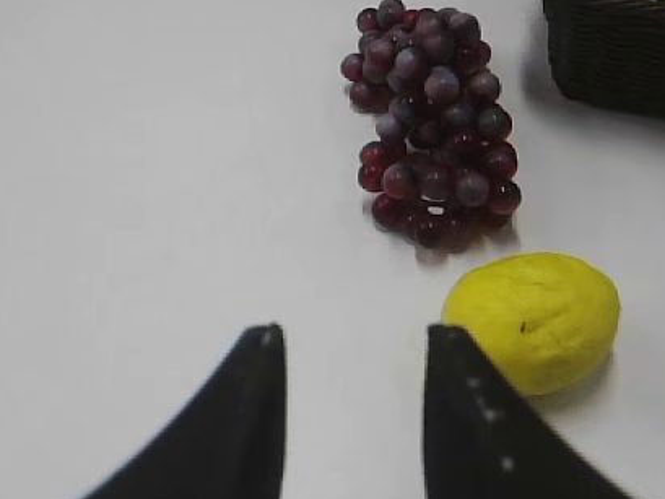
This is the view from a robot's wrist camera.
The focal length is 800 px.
Give me the range from the camera to pixel (179,103). In inches, please. Just the number.
19.0

Guess how far pixel (33,176) is from the lens. In inches, please. Just the number.
17.8

How far away does pixel (391,308) sit from the point where this was shot (inches)? Just the number.
15.2

At what distance from the camera does pixel (610,361) appear (inches)? Just the number.
14.4

Report the depth value at pixel (376,314). In inches, please. Just the number.
15.2

How far off is pixel (119,218) from whoever took this picture (inches)? Just the number.
16.9

Tell me how far into the scene pixel (174,334) sits, measured from the camera. In inches, please. Just the number.
15.2

